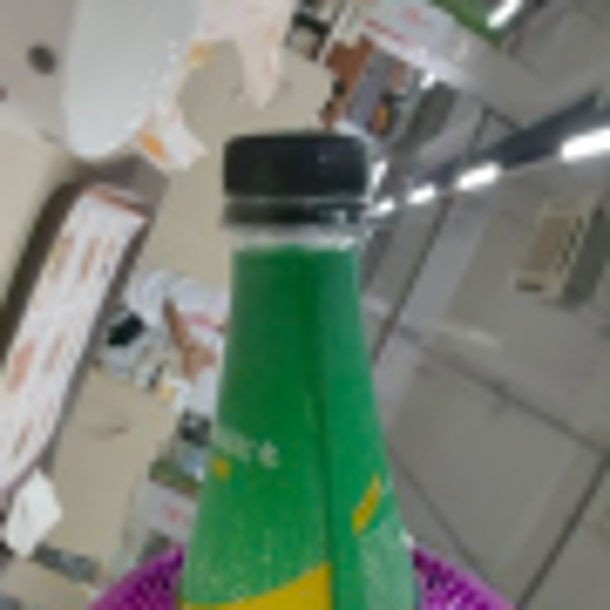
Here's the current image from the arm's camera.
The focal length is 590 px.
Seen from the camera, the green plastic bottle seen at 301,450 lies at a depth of 9.3 centimetres.
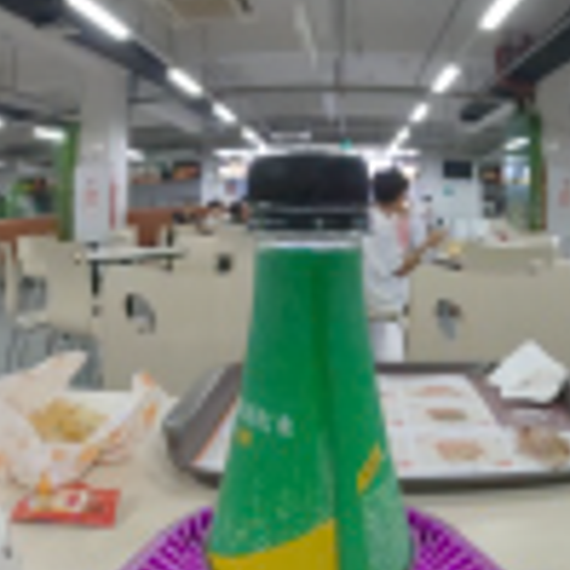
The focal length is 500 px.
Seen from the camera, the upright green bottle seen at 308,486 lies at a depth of 9.3 centimetres.
